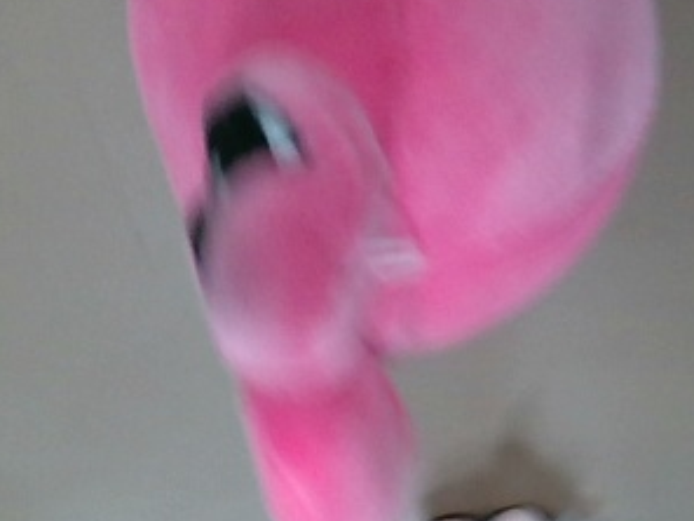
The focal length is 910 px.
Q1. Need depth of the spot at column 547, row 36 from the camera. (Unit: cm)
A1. About 20.2 cm.

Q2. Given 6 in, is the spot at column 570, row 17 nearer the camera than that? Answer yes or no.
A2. No.

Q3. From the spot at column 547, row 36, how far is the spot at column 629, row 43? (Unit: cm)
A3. About 3.4 cm.

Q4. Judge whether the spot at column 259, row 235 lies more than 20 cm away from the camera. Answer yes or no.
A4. No.

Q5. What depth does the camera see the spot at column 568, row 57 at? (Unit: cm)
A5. About 20.6 cm.

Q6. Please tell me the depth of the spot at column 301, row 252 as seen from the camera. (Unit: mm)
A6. About 168 mm.

